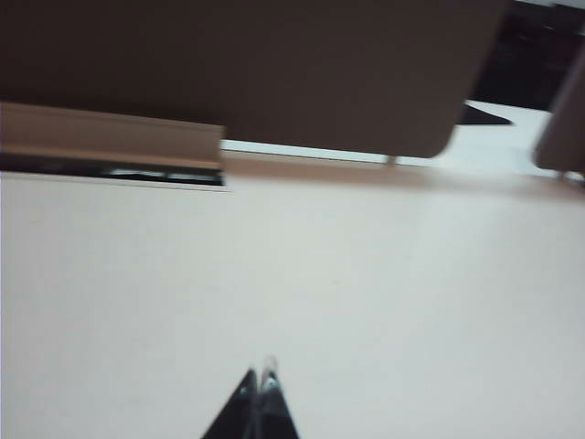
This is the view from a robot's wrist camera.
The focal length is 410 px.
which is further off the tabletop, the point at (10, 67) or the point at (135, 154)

The point at (10, 67).

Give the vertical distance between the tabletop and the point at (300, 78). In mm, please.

Approximately 135 mm.

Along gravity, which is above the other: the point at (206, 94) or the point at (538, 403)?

The point at (206, 94).

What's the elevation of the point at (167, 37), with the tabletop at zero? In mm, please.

Approximately 165 mm.

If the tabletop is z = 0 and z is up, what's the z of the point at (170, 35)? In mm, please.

Approximately 168 mm.

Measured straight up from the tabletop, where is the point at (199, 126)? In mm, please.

Approximately 51 mm.

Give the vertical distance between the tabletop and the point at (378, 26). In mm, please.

Approximately 225 mm.

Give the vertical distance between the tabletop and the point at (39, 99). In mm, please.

Approximately 61 mm.

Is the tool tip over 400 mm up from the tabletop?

No.

